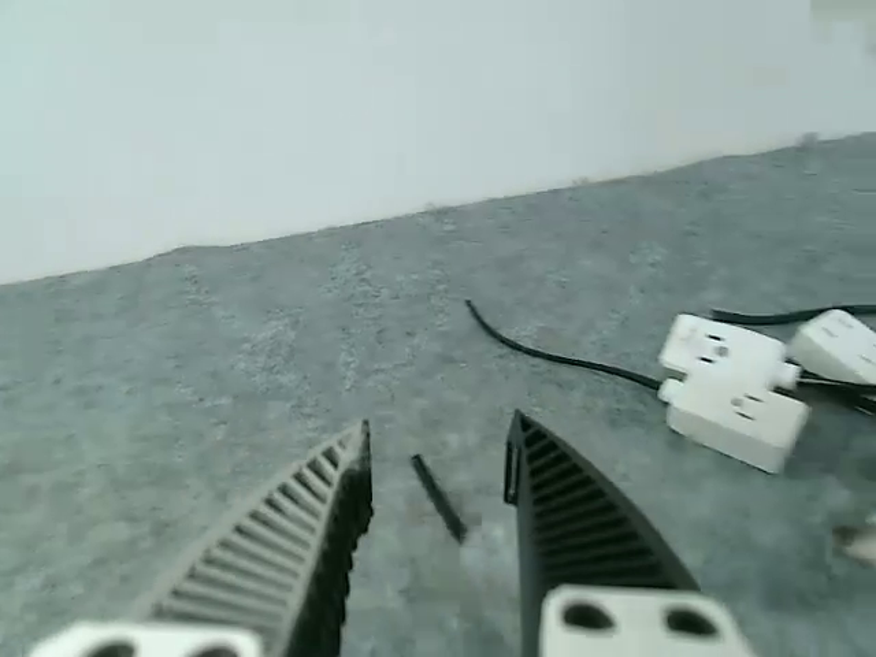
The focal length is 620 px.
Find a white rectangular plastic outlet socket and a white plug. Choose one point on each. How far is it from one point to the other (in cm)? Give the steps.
White rectangular plastic outlet socket: pixel (743, 355), depth ≈ 28.0 cm
White plug: pixel (835, 345), depth ≈ 28.0 cm
Difference in the image plane ≈ 4.2 cm
Depth difference = 28.0 − 28.0 = 0.0 cm
Straight-line distance = √(difference in the image plane² + depth difference²) = √(4.2² + 0.0²) = 4.2 cm
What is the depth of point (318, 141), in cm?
41.7
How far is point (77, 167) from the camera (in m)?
0.40
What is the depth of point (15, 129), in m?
0.38
